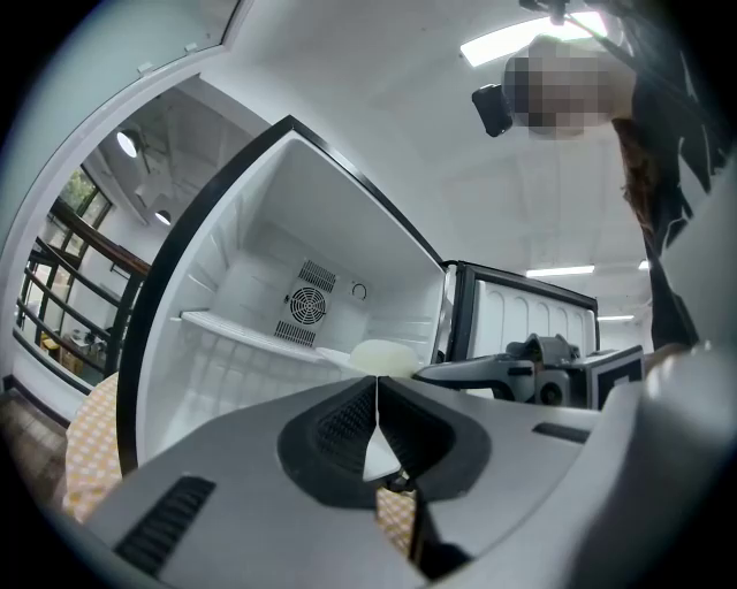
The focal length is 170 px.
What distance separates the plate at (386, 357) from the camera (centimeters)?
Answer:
15.9 centimeters
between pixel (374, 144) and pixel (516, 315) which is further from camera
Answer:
pixel (374, 144)
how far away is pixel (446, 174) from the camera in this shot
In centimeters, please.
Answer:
227.7 centimeters
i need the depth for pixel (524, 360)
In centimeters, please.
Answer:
12.4 centimeters
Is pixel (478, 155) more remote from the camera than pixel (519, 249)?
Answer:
no
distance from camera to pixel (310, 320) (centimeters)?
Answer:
37.0 centimeters
